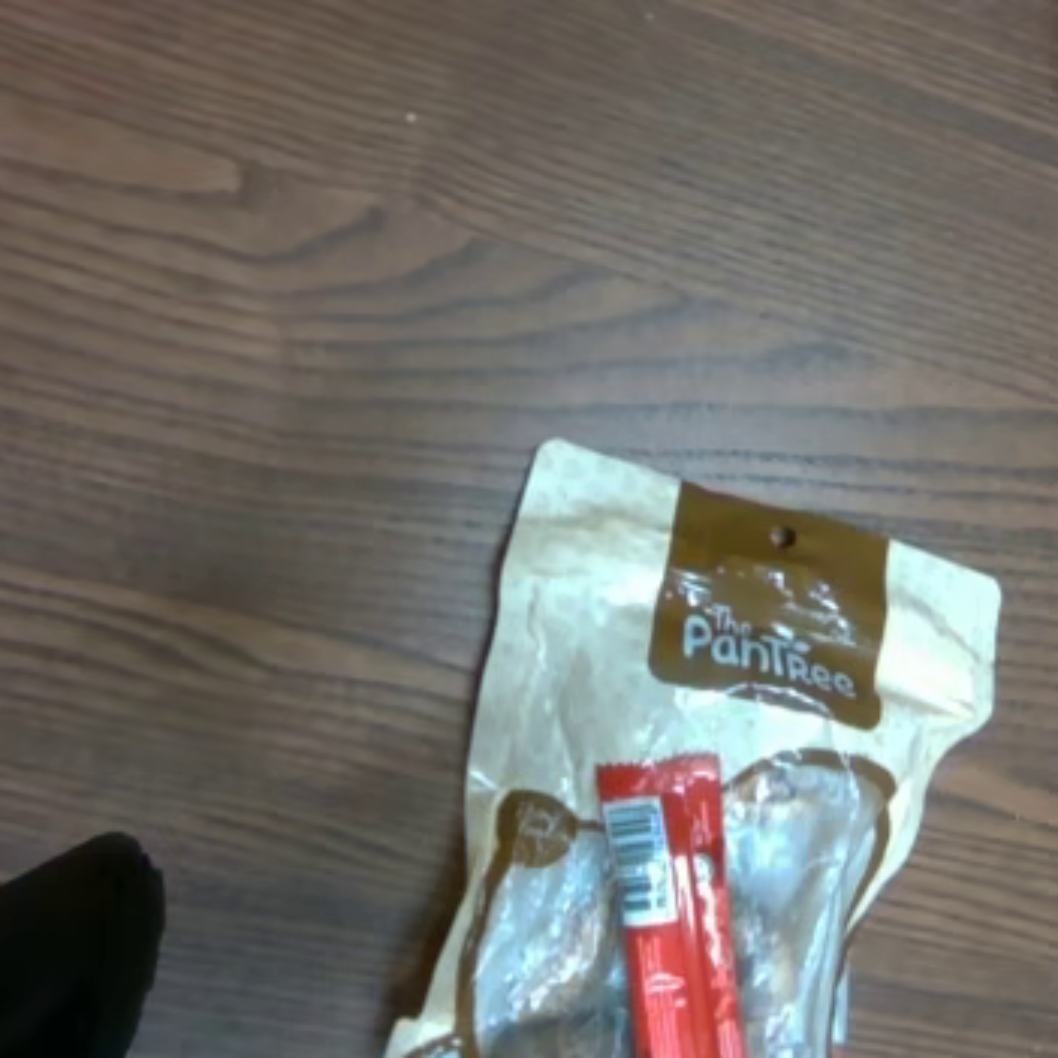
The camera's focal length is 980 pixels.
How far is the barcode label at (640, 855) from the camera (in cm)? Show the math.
True span ≈ 3.3 cm
Edges: (631, 799), (652, 924)
Span in pixels = √((652 − 631)² + (924 − 799)²) = 127 px
Depth = focal length × true span ÷ span in pixels = 980 × 3.3 ÷ 127 = 25.5 cm
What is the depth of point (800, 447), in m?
0.307
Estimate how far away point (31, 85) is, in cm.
26.4
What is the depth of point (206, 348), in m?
0.271
